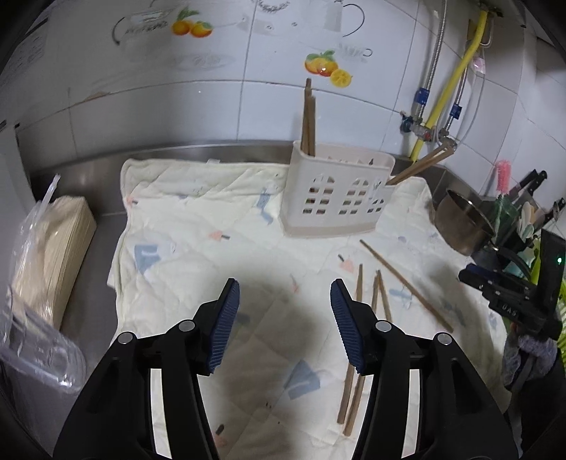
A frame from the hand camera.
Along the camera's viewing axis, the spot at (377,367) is 5.9 centimetres out.
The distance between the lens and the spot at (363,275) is 32.0 centimetres.
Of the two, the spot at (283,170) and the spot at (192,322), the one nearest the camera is the spot at (192,322).
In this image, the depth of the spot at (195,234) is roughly 32.1 centimetres.
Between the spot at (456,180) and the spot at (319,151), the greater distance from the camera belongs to the spot at (456,180).
